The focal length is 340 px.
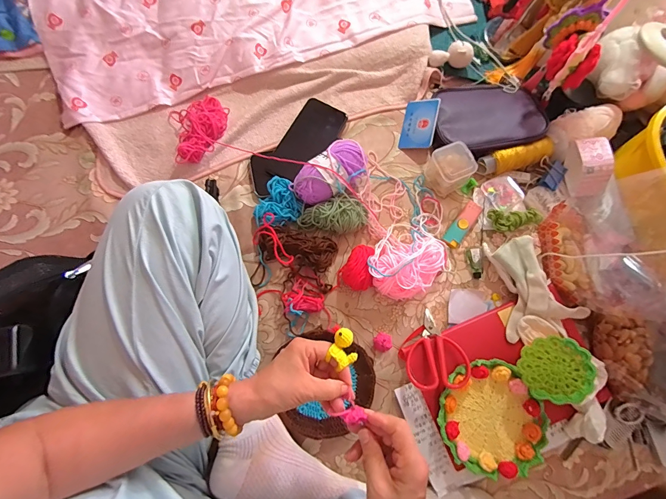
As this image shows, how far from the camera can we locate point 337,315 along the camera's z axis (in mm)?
512

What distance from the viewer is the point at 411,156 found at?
0.574 m

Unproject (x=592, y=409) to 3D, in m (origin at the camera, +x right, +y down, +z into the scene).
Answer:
(0.356, 0.220, 0.466)

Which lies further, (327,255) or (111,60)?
(111,60)

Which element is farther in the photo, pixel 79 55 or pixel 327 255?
pixel 79 55

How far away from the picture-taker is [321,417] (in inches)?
19.03

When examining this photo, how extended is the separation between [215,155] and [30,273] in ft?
0.985

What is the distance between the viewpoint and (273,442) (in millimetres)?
451

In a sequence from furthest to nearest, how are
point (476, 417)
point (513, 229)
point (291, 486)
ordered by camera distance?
point (513, 229) → point (476, 417) → point (291, 486)

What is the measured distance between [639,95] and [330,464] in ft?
2.416

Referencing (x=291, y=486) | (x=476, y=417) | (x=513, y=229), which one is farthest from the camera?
(x=513, y=229)

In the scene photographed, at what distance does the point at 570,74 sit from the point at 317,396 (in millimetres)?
522

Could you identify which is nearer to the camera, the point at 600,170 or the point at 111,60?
the point at 600,170

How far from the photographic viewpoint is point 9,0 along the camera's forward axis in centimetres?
57.7

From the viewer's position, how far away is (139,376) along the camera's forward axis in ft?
1.214

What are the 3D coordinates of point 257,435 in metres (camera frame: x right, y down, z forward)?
(-0.099, 0.245, 0.446)

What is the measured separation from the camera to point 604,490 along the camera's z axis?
19.72 inches

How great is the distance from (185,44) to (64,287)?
1.399 ft

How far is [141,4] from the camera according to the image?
58.7cm

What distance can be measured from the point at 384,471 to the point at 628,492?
454mm

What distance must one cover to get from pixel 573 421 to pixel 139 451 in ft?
1.794

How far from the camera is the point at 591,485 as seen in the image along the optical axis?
1.638 ft

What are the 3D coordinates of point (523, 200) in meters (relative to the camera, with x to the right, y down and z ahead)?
(0.305, -0.078, 0.544)
